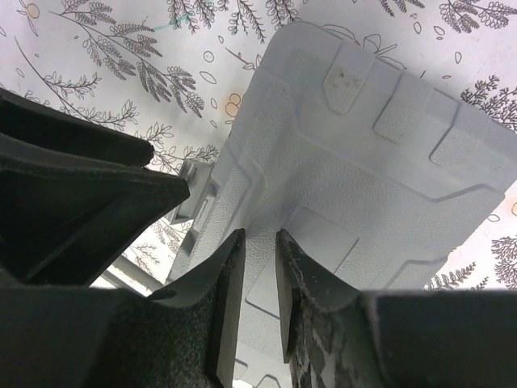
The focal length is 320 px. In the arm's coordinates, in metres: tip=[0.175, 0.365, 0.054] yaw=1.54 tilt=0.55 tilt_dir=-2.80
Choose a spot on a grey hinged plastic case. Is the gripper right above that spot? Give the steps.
Grey hinged plastic case: pixel (347, 153)
Spot straight below the gripper: (261, 234)
Offset right in the picture: about 0.036 m
Offset up in the picture: about 0.041 m
Picture right, in the arm's axes = (cos(yaw), sin(yaw)) = (cos(1.54), sin(1.54)) = (0.031, 1.000)
Picture up, in the arm's axes = (-sin(yaw), cos(yaw)) = (-1.000, 0.031)
Move = offset right * picture right + offset up * picture up = 0.036 * (0.031, 1.000) + 0.041 * (-1.000, 0.031) = (-0.040, 0.037) m
Target = tip + move = (0.175, 0.365) + (-0.040, 0.037) = (0.135, 0.402) m
Length of the move = sqrt((-0.040)^2 + 0.037^2) = 0.054 m
Lined up (within 0.02 m)? 0.054 >= 0.02, so no
